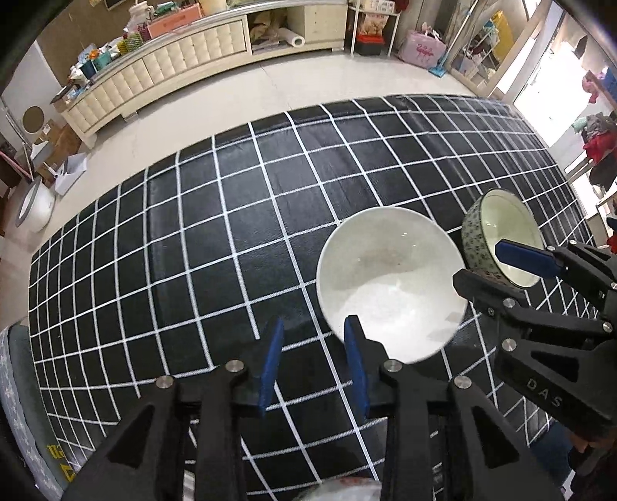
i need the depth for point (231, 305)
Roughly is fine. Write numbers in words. Twenty centimetres
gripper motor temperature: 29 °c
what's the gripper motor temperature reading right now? 29 °c
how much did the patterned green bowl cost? can't tell from the photo
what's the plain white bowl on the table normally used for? it's normally used for holding or serving food.
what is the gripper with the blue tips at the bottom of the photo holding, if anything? nothing, it's empty
